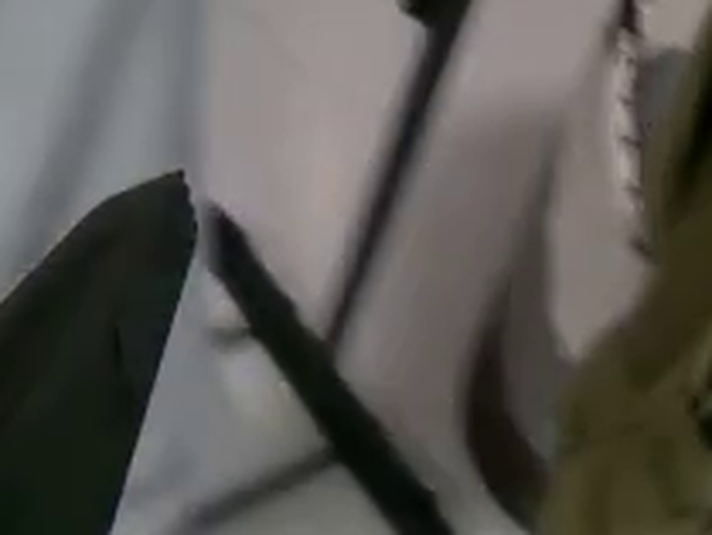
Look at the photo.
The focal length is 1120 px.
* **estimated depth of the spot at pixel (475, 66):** 130.2 cm
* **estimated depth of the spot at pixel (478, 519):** 96.1 cm
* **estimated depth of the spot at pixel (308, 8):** 128.2 cm
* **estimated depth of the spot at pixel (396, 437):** 98.9 cm
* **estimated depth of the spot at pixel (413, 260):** 110.8 cm
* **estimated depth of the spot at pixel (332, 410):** 96.8 cm
